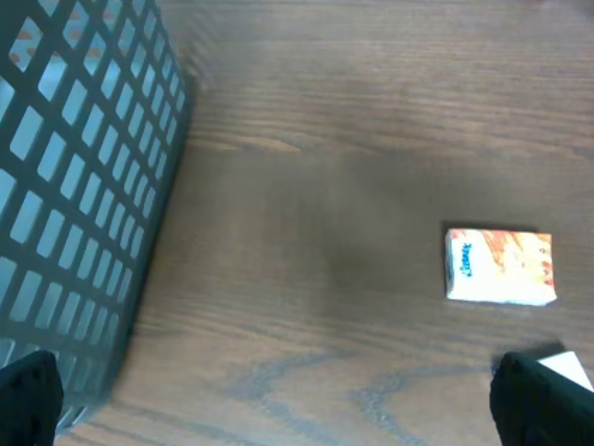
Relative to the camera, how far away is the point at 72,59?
0.806ft

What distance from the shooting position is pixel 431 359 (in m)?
0.355

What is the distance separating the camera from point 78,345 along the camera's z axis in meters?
0.295

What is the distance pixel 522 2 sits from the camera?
48.1cm

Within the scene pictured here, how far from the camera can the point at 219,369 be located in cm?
36.9

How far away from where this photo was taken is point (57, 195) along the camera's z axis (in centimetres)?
24.8

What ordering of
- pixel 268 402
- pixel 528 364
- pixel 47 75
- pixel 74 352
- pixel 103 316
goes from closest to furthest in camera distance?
pixel 528 364 → pixel 47 75 → pixel 74 352 → pixel 103 316 → pixel 268 402

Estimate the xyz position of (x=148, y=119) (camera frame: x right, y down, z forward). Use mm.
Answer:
(-116, -81, 350)

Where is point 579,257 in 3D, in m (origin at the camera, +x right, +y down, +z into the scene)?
(0.222, 0.027, 0.372)

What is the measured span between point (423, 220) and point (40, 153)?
0.297 m

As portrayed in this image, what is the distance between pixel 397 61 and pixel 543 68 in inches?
5.40

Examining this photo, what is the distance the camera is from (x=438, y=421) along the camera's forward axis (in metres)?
0.338

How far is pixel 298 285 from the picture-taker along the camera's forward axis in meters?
0.389

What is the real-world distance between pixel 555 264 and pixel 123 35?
364mm

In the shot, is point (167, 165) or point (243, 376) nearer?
point (243, 376)

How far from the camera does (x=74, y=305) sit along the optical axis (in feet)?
0.921

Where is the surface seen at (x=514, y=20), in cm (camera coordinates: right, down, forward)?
(22.1, -20.7, 47.3)

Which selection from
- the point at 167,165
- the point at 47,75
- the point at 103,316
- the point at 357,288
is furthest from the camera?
the point at 167,165

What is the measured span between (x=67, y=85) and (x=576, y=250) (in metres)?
0.385

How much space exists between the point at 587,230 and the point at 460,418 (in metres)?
0.183

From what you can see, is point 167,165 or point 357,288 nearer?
point 357,288

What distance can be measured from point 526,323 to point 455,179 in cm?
13.1
